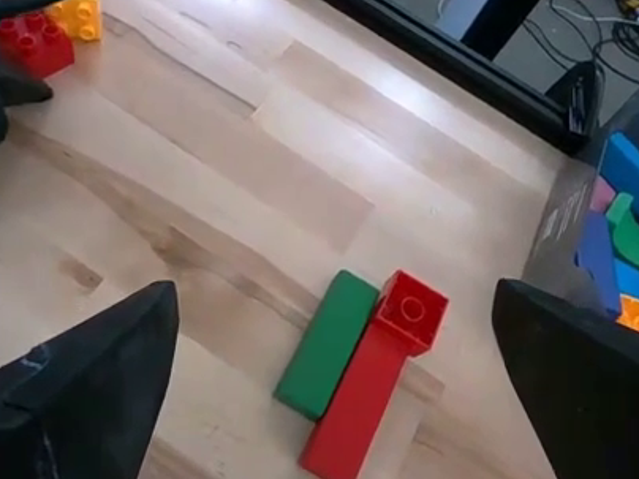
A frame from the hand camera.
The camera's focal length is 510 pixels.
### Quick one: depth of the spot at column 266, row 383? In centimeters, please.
Approx. 25.5 centimeters.

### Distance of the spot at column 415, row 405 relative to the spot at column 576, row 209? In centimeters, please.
Approx. 14.7 centimeters.

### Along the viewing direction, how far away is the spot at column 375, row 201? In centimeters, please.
Approx. 32.3 centimeters.

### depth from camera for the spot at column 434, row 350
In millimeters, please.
Approx. 289 millimeters.

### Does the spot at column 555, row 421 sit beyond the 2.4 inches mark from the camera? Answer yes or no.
Yes.

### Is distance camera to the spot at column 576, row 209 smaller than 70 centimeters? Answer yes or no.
Yes.

